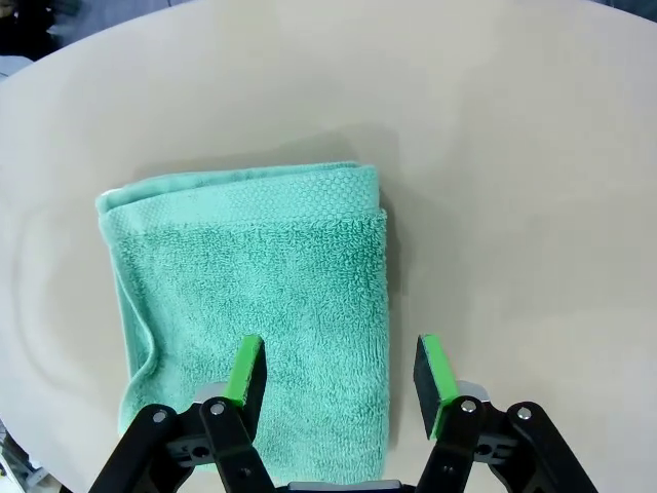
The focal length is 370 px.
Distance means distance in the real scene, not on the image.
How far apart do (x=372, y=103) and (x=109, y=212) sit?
0.155m

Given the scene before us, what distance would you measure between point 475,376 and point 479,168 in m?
0.106

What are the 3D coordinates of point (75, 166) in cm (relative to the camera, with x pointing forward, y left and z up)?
(23.3, 19.6, 6.7)

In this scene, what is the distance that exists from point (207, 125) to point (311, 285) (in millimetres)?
111

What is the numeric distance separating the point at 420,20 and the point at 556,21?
6.9 centimetres

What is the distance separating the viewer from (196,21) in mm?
181

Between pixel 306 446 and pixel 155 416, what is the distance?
0.109 m

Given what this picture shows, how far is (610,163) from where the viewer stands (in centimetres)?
13.8

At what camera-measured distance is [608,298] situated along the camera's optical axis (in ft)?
0.493

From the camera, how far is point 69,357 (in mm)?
293

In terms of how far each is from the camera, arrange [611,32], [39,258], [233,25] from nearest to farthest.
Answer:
[611,32], [233,25], [39,258]

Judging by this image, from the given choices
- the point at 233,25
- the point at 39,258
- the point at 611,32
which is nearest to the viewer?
the point at 611,32

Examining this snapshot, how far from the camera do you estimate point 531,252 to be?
15.9cm

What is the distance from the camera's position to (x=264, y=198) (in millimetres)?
152

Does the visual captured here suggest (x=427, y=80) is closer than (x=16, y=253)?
Yes

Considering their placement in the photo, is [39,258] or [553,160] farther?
[39,258]

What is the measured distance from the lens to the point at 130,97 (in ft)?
0.673

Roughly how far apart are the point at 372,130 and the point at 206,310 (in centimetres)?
12.1

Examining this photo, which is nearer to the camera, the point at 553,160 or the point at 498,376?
the point at 553,160

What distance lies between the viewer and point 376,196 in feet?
0.480

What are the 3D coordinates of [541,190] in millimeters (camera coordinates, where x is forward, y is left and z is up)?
(151, -98, 30)

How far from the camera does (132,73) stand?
201 mm

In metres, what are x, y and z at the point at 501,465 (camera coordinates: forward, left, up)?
(0.090, -0.051, -0.063)
